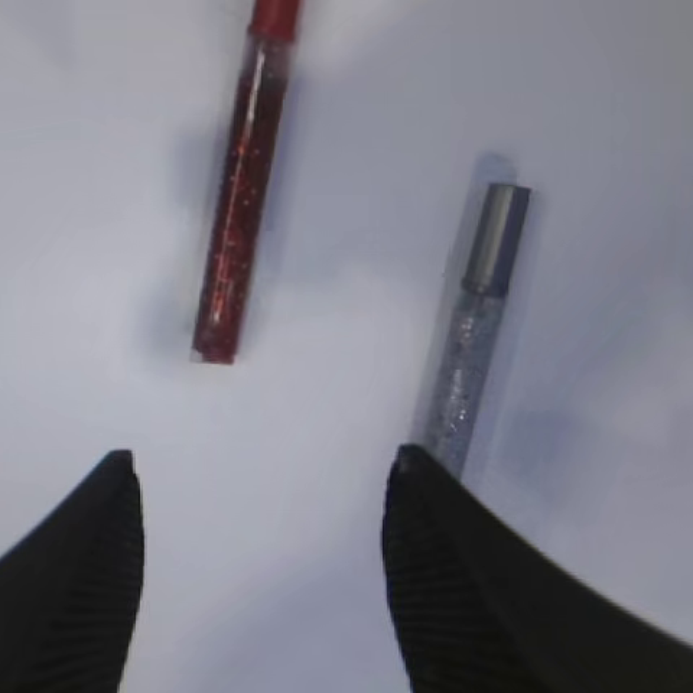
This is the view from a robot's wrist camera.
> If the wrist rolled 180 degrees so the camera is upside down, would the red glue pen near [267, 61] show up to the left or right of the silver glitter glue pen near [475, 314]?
right
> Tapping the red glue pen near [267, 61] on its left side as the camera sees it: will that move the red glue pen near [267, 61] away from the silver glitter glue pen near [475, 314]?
no
